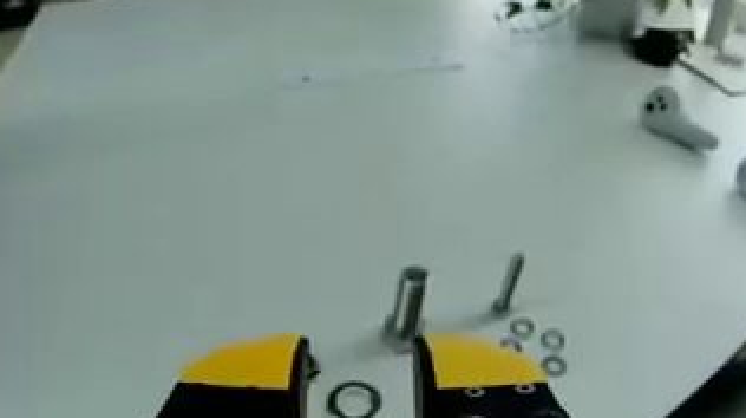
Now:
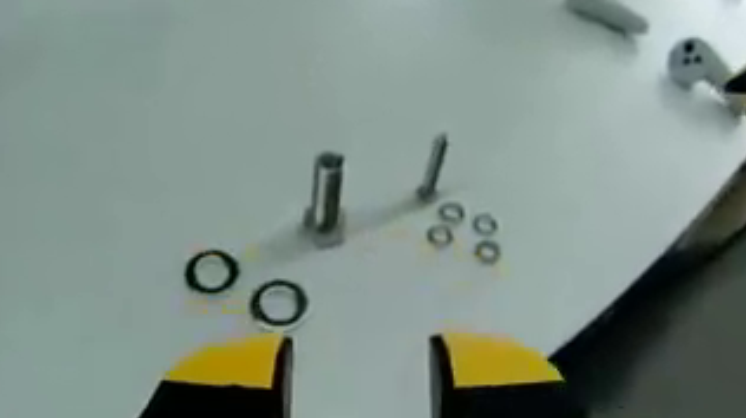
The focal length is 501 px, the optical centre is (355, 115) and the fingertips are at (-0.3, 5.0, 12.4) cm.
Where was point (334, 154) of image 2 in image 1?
[418, 269]
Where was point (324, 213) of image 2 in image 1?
[404, 322]
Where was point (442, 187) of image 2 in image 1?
[516, 303]
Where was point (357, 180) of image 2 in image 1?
[438, 293]
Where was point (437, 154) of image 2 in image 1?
[513, 271]
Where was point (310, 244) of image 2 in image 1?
[389, 349]
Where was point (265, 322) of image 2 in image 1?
[340, 417]
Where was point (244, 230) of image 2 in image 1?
[327, 330]
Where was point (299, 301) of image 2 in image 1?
[374, 401]
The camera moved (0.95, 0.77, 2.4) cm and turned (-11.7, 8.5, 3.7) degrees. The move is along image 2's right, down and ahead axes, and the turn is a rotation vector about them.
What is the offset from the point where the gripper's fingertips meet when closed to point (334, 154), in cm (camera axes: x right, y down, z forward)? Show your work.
Match in image 1: (418, 269)
Lens distortion: too large to triangulate
Depth by eye: about 29.9 cm
Right of the camera = (x - centre x) * depth / focal length = (334 - 355) * 29.9 / 501 = -1.3 cm
Down from the camera = (y - centre y) * depth / focal length = (154 - 115) * 29.9 / 501 = 2.3 cm
Offset = (right, down, depth) - fingertips = (-1.3, 2.3, 29.9) - (-0.3, 5.0, 12.4) = (-1.0, -2.7, 17.5) cm
If I closed now, would that point be between the fingertips? no
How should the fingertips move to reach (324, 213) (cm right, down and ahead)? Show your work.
Match in image 1: (404, 322)
Lens distortion: too large to triangulate
Depth by eye: about 31.4 cm
Right of the camera = (x - centre x) * depth / focal length = (324 - 355) * 31.4 / 501 = -1.9 cm
Down from the camera = (y - centre y) * depth / focal length = (213 - 115) * 31.4 / 501 = 6.1 cm
Offset = (right, down, depth) - fingertips = (-1.9, 6.1, 31.4) - (-0.3, 5.0, 12.4) = (-1.6, 1.1, 19.0) cm
If I closed now, would that point be between the fingertips? no
